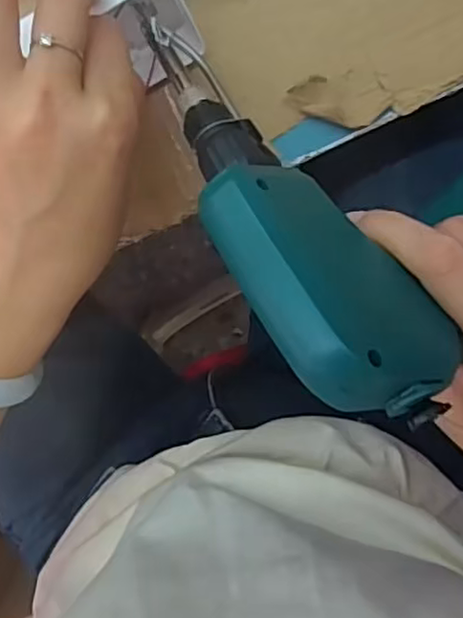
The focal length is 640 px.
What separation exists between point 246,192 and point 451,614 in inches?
7.02

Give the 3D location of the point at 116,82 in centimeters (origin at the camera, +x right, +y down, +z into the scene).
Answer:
(-4.1, -8.0, 21.5)

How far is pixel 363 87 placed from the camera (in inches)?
11.88

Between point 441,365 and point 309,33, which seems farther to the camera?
point 309,33

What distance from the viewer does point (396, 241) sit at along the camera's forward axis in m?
0.227

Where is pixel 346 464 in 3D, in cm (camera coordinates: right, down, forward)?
(6.5, 8.7, 39.2)

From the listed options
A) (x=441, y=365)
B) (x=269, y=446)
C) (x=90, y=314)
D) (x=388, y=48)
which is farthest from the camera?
(x=90, y=314)

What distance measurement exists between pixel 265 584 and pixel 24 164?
0.198 meters

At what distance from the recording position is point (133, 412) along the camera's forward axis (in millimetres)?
515

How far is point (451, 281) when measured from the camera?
22.0cm

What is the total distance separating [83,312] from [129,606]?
0.273 meters

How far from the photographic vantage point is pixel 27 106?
20.0 cm

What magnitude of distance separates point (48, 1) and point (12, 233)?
82 mm

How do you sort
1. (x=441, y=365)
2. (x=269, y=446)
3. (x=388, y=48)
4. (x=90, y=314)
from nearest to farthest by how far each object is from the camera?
(x=441, y=365) < (x=388, y=48) < (x=269, y=446) < (x=90, y=314)

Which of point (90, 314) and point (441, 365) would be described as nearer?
point (441, 365)

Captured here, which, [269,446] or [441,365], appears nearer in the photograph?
[441,365]

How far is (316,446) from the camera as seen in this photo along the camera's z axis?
398mm

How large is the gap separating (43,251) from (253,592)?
0.165 metres

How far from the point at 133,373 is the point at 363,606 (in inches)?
11.31

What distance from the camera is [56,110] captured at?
200mm

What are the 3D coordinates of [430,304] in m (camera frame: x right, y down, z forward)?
(0.068, -0.003, 0.228)

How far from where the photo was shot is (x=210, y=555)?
306 millimetres

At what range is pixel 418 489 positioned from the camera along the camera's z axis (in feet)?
1.323
